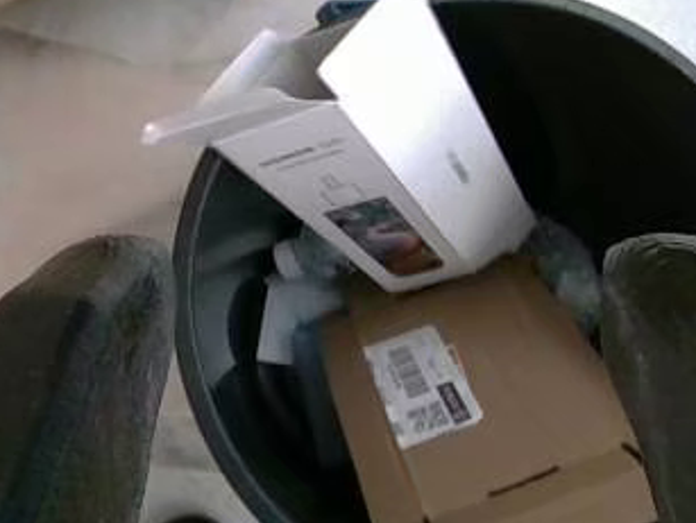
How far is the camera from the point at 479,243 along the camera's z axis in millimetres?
573

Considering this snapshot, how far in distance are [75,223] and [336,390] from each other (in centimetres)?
24.3

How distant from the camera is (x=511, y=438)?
0.503 metres

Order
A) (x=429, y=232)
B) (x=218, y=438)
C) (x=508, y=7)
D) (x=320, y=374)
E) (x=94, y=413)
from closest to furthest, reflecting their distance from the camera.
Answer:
(x=94, y=413), (x=218, y=438), (x=508, y=7), (x=429, y=232), (x=320, y=374)

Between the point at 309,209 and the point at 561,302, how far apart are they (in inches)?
7.49

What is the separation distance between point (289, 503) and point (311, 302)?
261 mm

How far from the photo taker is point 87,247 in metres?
0.090

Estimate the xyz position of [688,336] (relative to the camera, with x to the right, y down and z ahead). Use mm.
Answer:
(30, 6, 82)

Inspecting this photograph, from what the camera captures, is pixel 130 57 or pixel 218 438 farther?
pixel 130 57

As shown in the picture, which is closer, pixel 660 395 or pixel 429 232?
pixel 660 395

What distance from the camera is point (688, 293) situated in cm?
8.4

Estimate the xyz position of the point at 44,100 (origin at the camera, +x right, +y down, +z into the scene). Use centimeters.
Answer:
(-23.2, -12.3, 68.9)

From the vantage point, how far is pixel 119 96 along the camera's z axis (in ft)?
2.286

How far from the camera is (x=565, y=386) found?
52.0 cm

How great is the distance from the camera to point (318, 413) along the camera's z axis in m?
0.623

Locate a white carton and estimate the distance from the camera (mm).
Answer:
[368, 148], 419 mm

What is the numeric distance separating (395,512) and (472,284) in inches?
7.07

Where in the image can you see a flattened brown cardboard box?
(481, 429)

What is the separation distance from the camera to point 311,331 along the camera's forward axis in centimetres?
64.5
